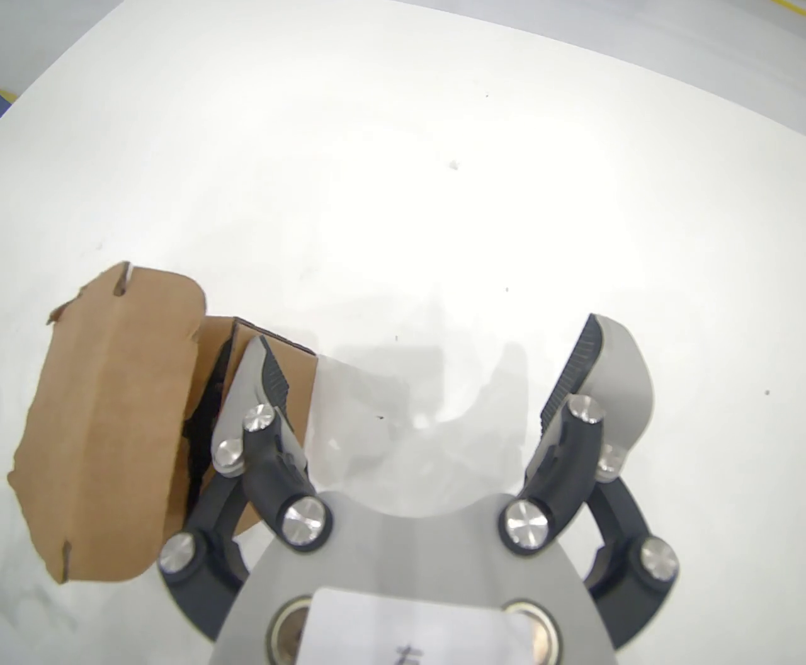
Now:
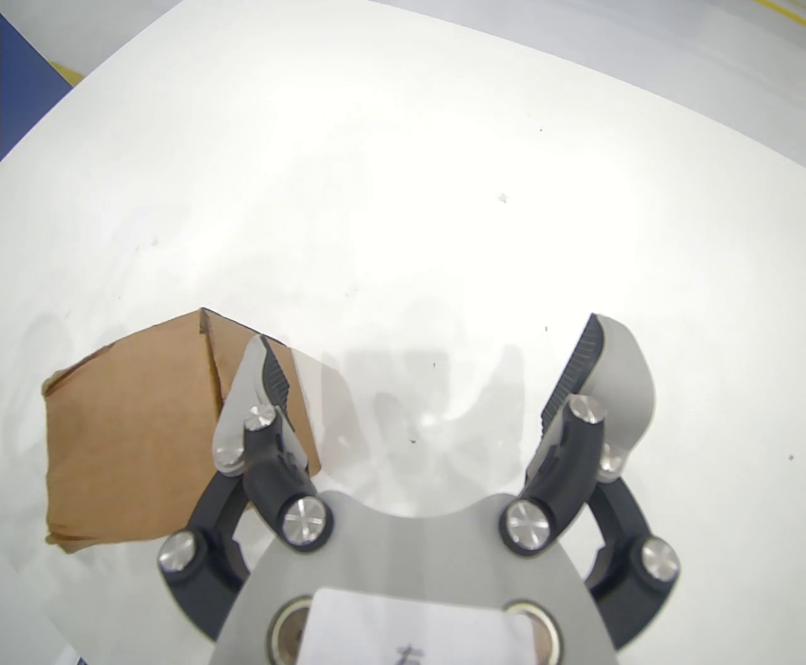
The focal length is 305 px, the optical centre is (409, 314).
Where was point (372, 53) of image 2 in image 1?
[311, 35]
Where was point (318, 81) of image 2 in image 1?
[258, 68]
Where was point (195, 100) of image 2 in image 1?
[133, 100]
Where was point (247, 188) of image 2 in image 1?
[191, 181]
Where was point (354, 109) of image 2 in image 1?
[296, 91]
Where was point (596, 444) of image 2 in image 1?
on the gripper
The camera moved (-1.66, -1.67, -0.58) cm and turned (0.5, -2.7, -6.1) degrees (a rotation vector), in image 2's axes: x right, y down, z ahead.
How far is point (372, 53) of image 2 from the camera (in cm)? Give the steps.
In image 1: (311, 35)
Lens distortion: too large to triangulate
Estimated depth ≈ 30.1 cm
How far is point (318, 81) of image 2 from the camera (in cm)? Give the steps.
In image 1: (258, 68)
Lens distortion: too large to triangulate
Estimated depth ≈ 29.1 cm
